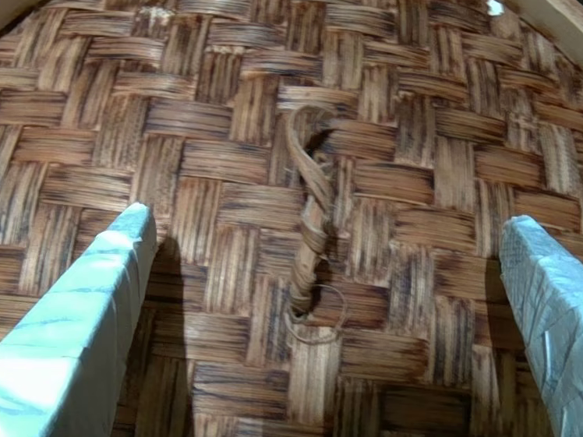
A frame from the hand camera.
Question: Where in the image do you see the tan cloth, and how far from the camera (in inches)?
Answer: not found

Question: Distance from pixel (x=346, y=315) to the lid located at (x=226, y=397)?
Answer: about 1.5 inches

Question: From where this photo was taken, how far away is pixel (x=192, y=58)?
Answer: about 6.5 inches

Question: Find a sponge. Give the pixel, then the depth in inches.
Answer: sponge not visible

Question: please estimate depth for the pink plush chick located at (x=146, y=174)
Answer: pink plush chick not visible

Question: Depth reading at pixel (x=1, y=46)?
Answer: about 6.5 inches

